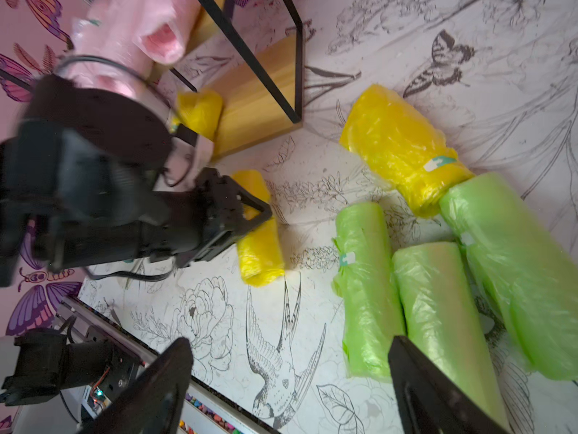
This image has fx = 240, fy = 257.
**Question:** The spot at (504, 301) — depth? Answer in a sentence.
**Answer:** The distance from the camera to the spot at (504, 301) is 0.173 m.

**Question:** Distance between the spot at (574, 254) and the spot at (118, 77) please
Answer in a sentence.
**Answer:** Going straight from the spot at (574, 254) to the spot at (118, 77) covers 0.434 m.

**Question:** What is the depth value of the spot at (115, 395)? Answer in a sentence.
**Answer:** The spot at (115, 395) has a depth from the camera of 0.401 m.

